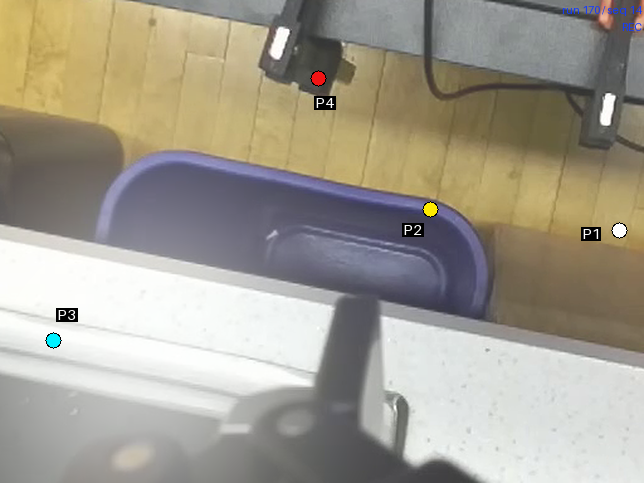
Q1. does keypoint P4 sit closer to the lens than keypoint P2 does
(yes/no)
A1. Yes

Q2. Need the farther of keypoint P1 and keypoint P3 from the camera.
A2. Keypoint P1

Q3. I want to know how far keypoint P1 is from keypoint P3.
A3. 37.5 inches

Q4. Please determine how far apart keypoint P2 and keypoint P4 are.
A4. 12.0 inches

